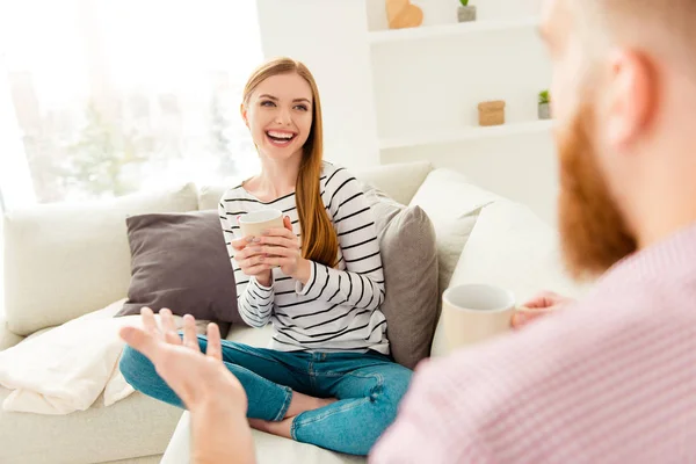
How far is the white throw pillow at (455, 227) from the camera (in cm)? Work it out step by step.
Edge pixels: (496, 194), (440, 292)
True span ≈ 34.4 cm
Span in the image = √((496 - 440)² + (292 - 194)²) = 113 px
Focal length ≈ 580 px
Distance = focal length × true span / span in the image = 580 × 34.4 / 113 = 176.6 cm
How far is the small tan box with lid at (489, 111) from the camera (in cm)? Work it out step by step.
Edge pixels: (478, 113), (504, 113)
True span ≈ 13.1 cm
Span in the image = 504 - 478 = 26 px
Distance = focal length × true span / span in the image = 580 × 13.1 / 26 = 292.2 cm
